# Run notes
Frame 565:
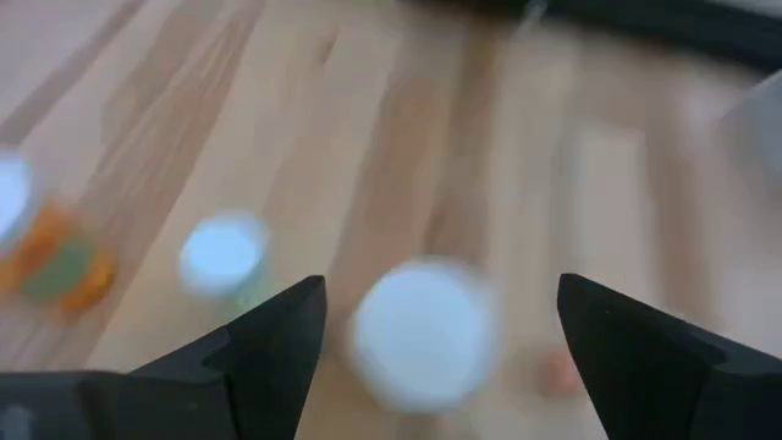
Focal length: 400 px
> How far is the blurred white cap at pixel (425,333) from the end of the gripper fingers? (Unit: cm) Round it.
approx. 2 centimeters
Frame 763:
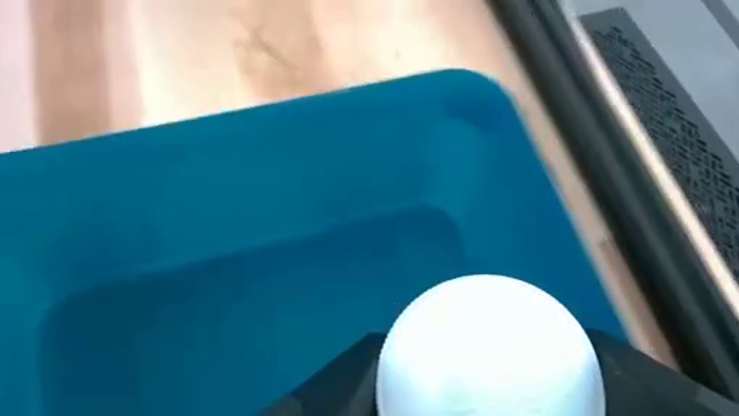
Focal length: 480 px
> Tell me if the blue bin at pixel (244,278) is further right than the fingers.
no
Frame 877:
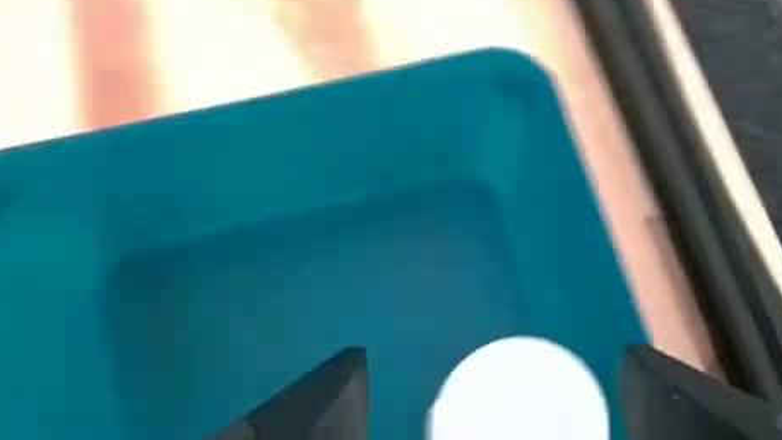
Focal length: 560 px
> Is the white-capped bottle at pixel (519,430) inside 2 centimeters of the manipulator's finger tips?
no
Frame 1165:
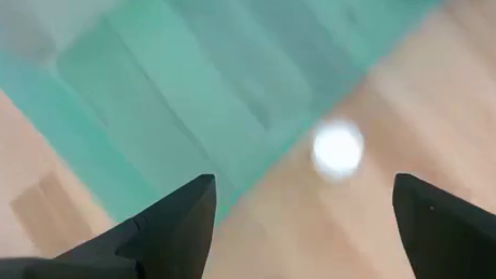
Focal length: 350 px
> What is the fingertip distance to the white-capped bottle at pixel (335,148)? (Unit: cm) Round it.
approx. 15 centimeters
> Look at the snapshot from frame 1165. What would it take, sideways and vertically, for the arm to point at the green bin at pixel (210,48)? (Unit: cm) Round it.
left 5 centimeters; up 2 centimeters
